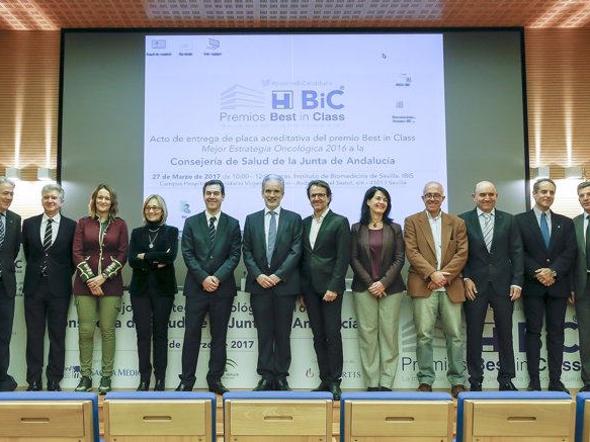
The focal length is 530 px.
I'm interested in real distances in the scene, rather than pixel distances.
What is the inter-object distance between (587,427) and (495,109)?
14.5 ft

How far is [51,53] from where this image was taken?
5.63 metres

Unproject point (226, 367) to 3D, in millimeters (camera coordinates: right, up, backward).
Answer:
(-502, -1069, -3860)

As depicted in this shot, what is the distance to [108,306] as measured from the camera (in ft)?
12.3

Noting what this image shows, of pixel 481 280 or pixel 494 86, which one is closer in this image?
pixel 481 280

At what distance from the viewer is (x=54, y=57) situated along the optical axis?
5.63m

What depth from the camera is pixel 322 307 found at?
12.3 feet

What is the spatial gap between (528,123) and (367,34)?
76.9 inches

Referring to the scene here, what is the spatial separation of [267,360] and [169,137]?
8.88ft

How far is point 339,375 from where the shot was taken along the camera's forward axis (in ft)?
12.1

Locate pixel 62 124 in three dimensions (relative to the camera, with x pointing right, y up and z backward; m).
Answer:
(-2.41, 1.00, -5.47)

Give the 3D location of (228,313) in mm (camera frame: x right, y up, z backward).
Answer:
(-476, -656, -3777)

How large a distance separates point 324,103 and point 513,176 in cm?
210

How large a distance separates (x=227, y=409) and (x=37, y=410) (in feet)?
1.92

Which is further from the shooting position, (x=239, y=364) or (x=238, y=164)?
(x=238, y=164)

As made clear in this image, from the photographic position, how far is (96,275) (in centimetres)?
373

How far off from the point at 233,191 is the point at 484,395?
3957 mm

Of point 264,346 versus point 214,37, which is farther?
point 214,37

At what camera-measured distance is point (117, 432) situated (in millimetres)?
1646

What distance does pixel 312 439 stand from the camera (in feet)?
5.41

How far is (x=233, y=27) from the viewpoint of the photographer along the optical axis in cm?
551
